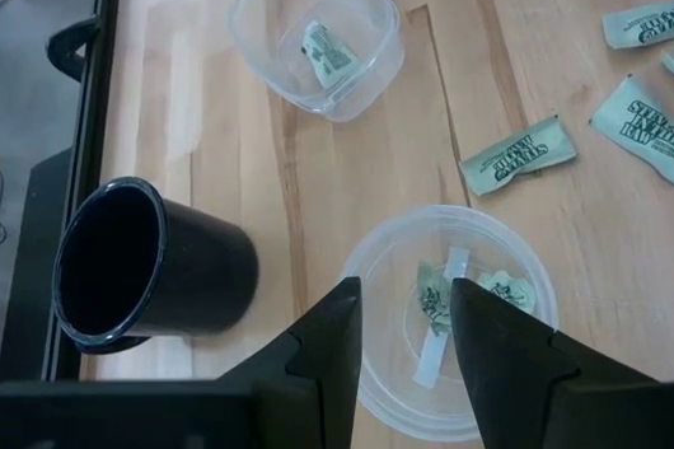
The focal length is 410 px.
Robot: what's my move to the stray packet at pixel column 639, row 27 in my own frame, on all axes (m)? Right by 0.142 m / up by 0.081 m / forward by 0.159 m
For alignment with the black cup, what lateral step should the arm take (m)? Left by 0.127 m
